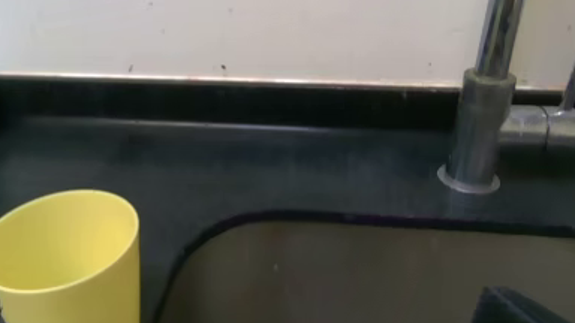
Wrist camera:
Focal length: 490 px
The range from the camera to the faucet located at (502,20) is 15 inches.
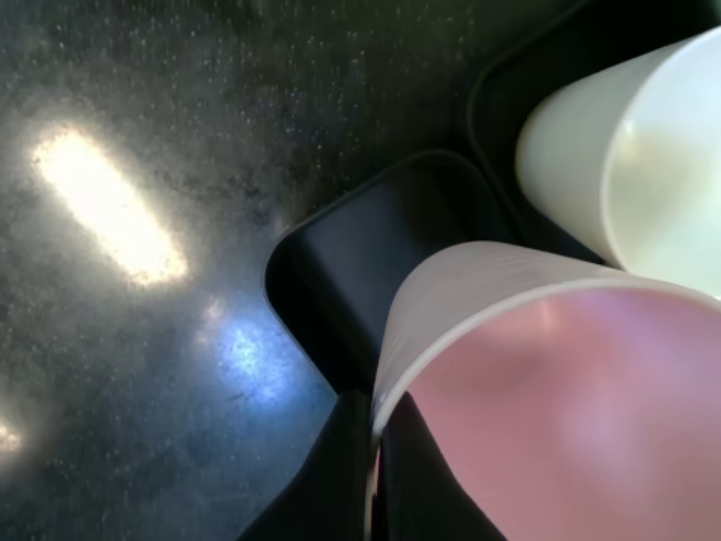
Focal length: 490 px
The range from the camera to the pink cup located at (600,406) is 5 inches.
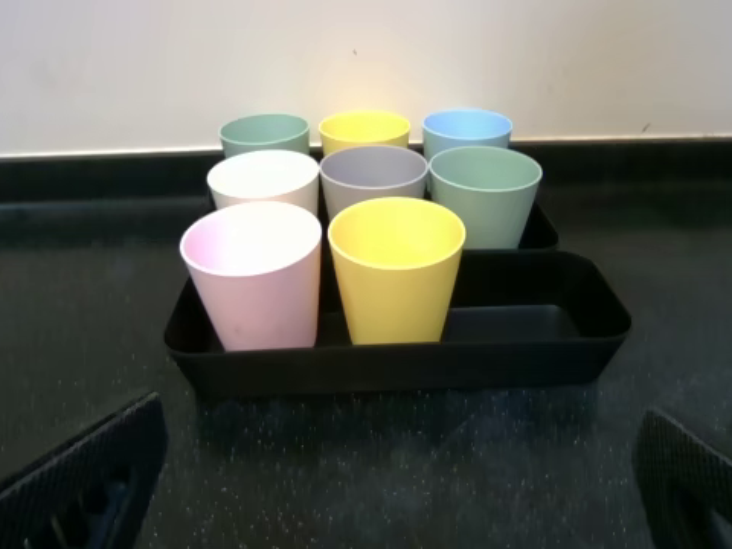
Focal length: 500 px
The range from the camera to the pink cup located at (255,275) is 9 inches.
